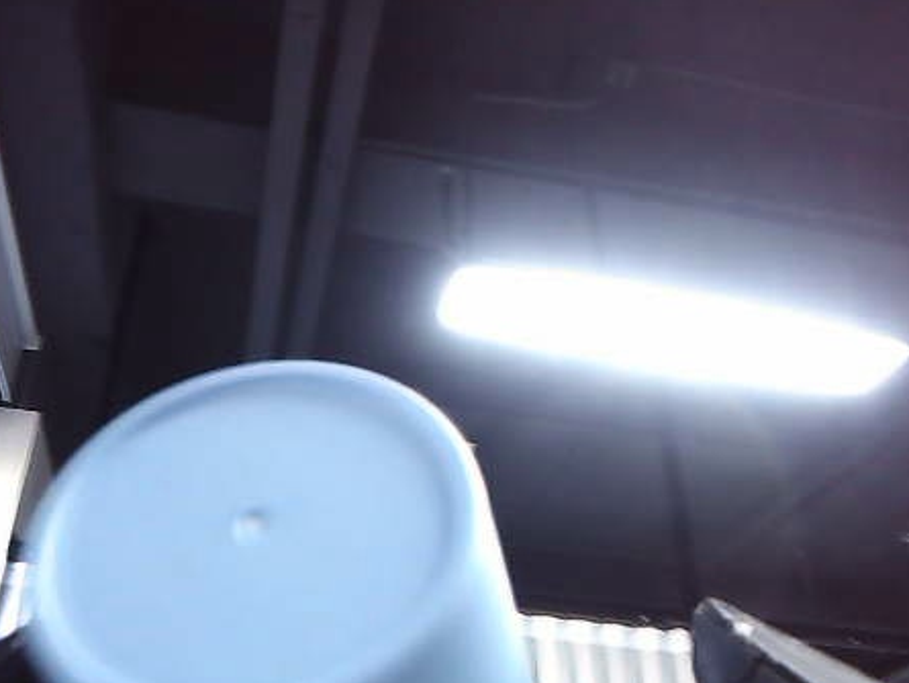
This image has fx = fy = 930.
* **Own-frame vertical TCP shift toward the pale blue ribbed cup at (289, 630):** up
